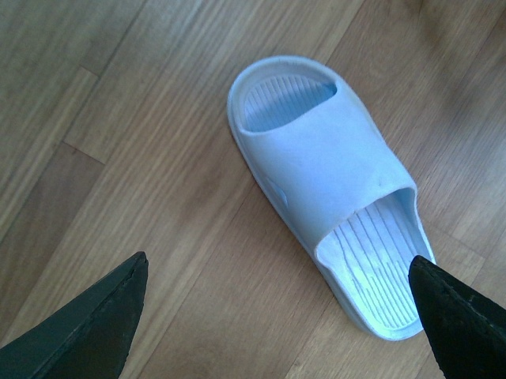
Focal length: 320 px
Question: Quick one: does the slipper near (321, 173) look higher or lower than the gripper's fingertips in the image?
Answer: Higher

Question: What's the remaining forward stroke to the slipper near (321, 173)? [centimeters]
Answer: 9.6 centimeters

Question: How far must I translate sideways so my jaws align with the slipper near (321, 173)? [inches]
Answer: Right: 1.3 inches

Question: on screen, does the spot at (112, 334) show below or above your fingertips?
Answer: Below

